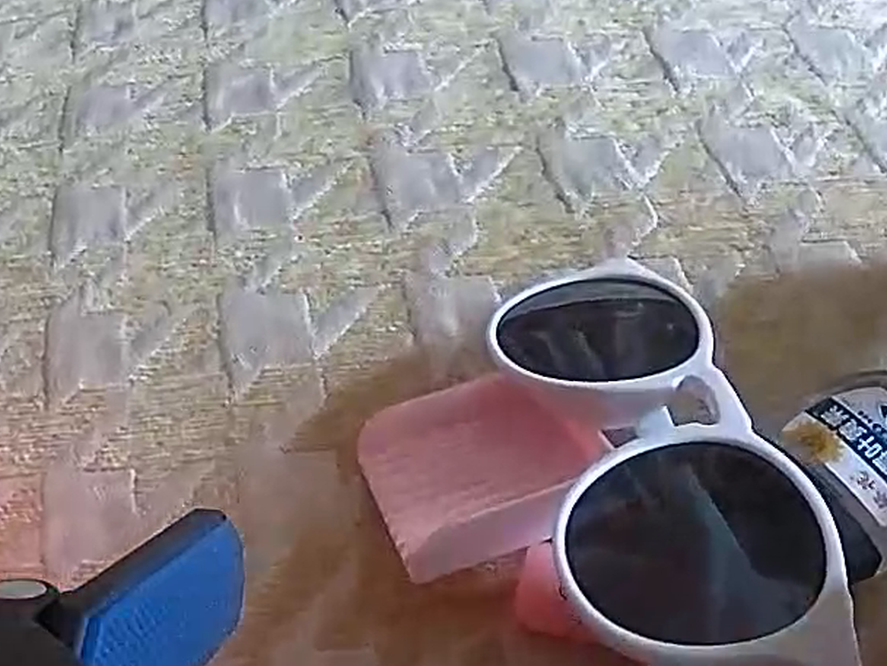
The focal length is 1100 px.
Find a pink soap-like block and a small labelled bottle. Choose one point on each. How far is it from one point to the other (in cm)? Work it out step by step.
Pink soap-like block: pixel (470, 469), depth ≈ 20.3 cm
Small labelled bottle: pixel (884, 482), depth ≈ 19.9 cm
Offset across the image ≈ 7.8 cm
Depth offset = 20.3 − 19.9 = 0.4 cm
Distance = √(offset across the image² + depth offset²) = √(7.8² + 0.4²) = 7.8 cm
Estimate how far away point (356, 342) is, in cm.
24.0
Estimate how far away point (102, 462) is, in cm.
21.4
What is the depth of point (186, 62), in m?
0.31
